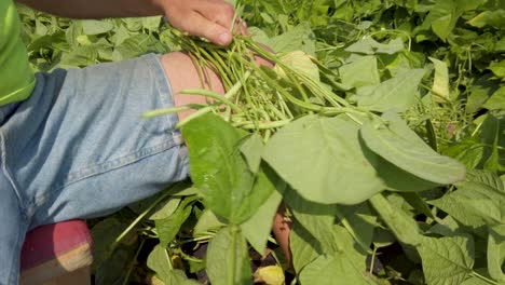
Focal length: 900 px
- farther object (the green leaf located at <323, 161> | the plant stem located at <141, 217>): the plant stem
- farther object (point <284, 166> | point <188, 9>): point <188, 9>
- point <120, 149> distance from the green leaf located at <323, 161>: 0.34 meters
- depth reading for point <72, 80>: 1.38 meters
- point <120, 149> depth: 1.36 meters
